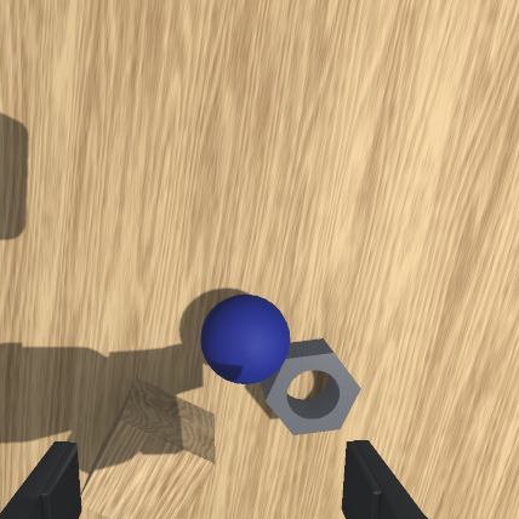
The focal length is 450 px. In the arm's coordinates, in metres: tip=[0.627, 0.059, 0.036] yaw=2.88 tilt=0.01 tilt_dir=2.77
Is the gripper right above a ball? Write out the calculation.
Ball: at (245, 338)
Going straight down, the gripper lands at: (211, 366)
Gap right in the picture ~ 0.013 m
Gap up in the picture ~ 0.016 m
Picture right, in the arm's axes = (cos(yaw), sin(yaw)) = (cos(2.88), sin(2.88)) = (-0.966, 0.259)
Picture up, in the arm's axes = (-sin(yaw), cos(yaw)) = (-0.259, -0.966)
Move = gap right * picture right + gap up * picture up = 0.013 * (-0.966, 0.259) + 0.016 * (-0.259, -0.966) = (-0.017, -0.012) m
Target = tip + move = (0.627, 0.059) + (-0.017, -0.012) = (0.610, 0.047) m
Distance to move = sqrt((-0.017)**2 + (-0.012)**2) = 0.021 m
Lined up (within 0.02 m)? 0.021 >= 0.02, so no
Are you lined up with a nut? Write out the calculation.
Nut: at (320, 405)
Going straight down, the gripper lands at: (211, 366)
Gap right in the picture ~ 0.053 m
Gap up in the picture ~ -0.027 m
Picture right, in the arm's axes = (cos(yaw), sin(yaw)) = (cos(2.88), sin(2.88)) = (-0.966, 0.259)
Picture up, in the arm's axes = (-sin(yaw), cos(yaw)) = (-0.259, -0.966)
Move = gap right * picture right + gap up * picture up = 0.053 * (-0.966, 0.259) + (-0.027) * (-0.259, -0.966) = (-0.044, 0.040) m
Target = tip + move = (0.627, 0.059) + (-0.044, 0.040) = (0.583, 0.099) m
Distance to move = sqrt((-0.044)**2 + 0.040**2) = 0.059 m
Lined up (within 0.02 m)? 0.059 >= 0.02, so no
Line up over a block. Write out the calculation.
Block: at (152, 462)
Going straight down, the gripper lands at: (211, 366)
Gap right in the picture ~ -0.025 m
Gap up in the picture ~ -0.036 m
Picture right, in the arm's axes = (cos(yaw), sin(yaw)) = (cos(2.88), sin(2.88)) = (-0.966, 0.259)
Picture up, in the arm's axes = (-sin(yaw), cos(yaw)) = (-0.259, -0.966)
Move = gap right * picture right + gap up * picture up = -0.025 * (-0.966, 0.259) + (-0.036) * (-0.259, -0.966) = (0.033, 0.028) m
Target = tip + move = (0.627, 0.059) + (0.033, 0.028) = (0.660, 0.087) m
Distance to move = sqrt(0.033**2 + 0.028**2) = 0.043 m
Lined up before the move (within 0.02 m)? 0.043 >= 0.02, so no
